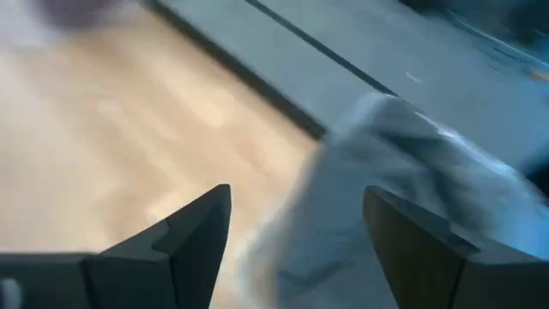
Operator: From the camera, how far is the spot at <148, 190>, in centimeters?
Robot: 35.0 cm
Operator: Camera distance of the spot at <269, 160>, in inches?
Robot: 15.8 in
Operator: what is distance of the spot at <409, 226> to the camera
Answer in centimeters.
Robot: 7.7 cm
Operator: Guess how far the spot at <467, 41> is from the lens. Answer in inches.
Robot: 90.1 in
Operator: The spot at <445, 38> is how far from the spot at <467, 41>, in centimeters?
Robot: 19.8 cm
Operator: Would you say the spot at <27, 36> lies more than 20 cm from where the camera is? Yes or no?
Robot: yes
